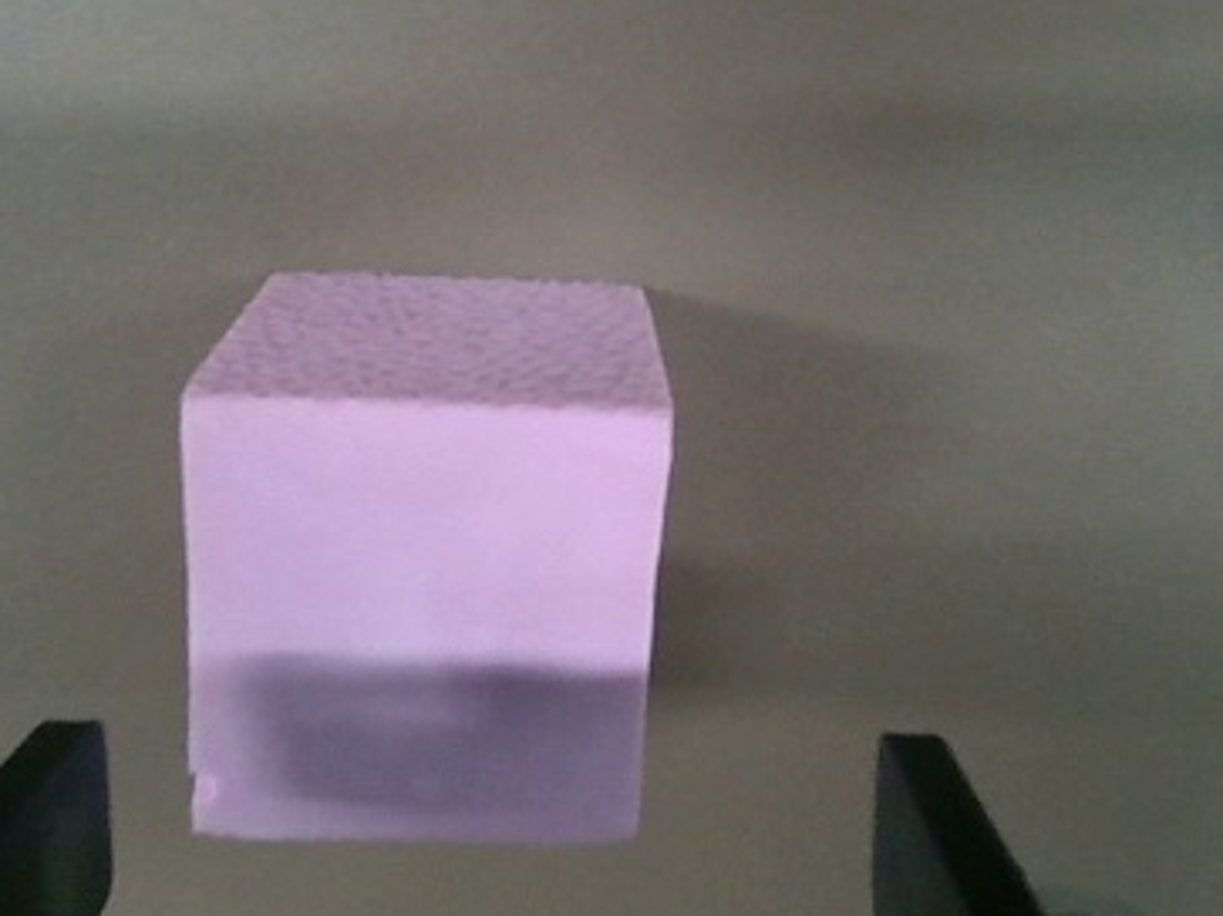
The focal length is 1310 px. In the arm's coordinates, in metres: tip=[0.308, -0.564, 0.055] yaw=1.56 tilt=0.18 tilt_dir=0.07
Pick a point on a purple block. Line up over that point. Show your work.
Purple block: at (426, 459)
Spot straight below the gripper: (496, 778)
Offset right in the picture ≈ -0.007 m
Offset up in the picture ≈ 0.044 m
Picture right, in the arm's axes = (cos(yaw), sin(yaw)) = (cos(1.56), sin(1.56)) = (0.011, 1.000)
Picture up, in the arm's axes = (-sin(yaw), cos(yaw)) = (-1.000, 0.011)
Move = offset right × picture right + offset up × picture up = -0.007 × (0.011, 1.000) + 0.044 × (-1.000, 0.011) = (-0.044, -0.007) m
Target = tip + move = (0.308, -0.564) + (-0.044, -0.007) = (0.264, -0.571) m
Distance to move = √((-0.044)² + (-0.007)²) = 0.045 m
Lined up already (within 0.02 m)? 0.045 ≥ 0.02, so no
